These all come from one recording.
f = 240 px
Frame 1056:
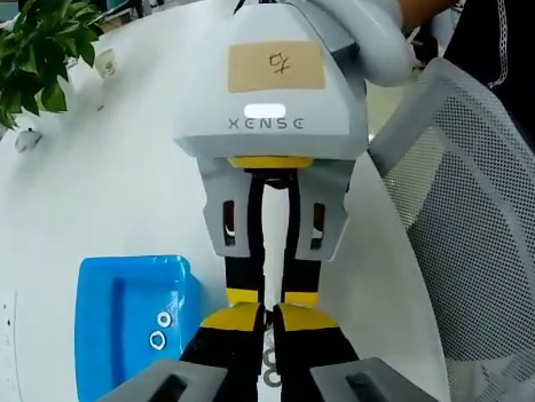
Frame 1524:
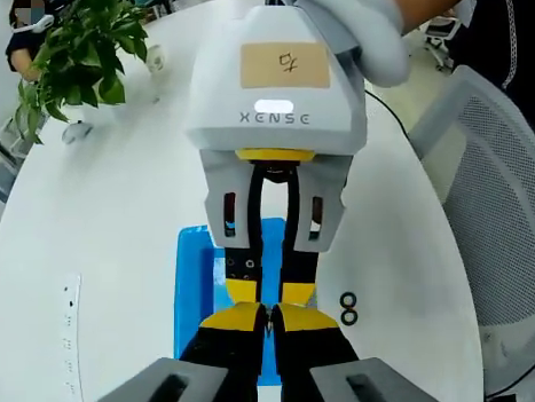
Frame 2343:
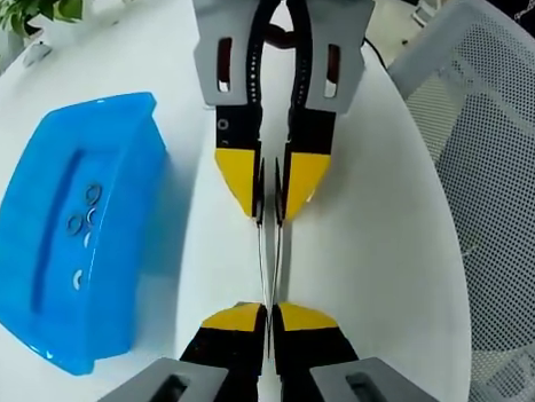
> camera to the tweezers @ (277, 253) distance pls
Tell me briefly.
Approximately 5.6 inches.
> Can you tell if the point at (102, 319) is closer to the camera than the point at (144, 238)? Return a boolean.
True
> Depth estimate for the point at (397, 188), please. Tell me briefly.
The camera is 6.5 inches from the point at (397, 188).
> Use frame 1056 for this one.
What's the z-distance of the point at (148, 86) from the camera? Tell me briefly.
About 17.6 inches from the camera.
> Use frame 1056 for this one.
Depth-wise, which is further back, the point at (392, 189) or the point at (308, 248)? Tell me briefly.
The more distant is the point at (392, 189).
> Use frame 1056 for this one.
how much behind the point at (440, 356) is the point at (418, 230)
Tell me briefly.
Just about 6.1 inches.
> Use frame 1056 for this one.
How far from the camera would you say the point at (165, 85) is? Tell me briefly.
That's 17.3 inches.
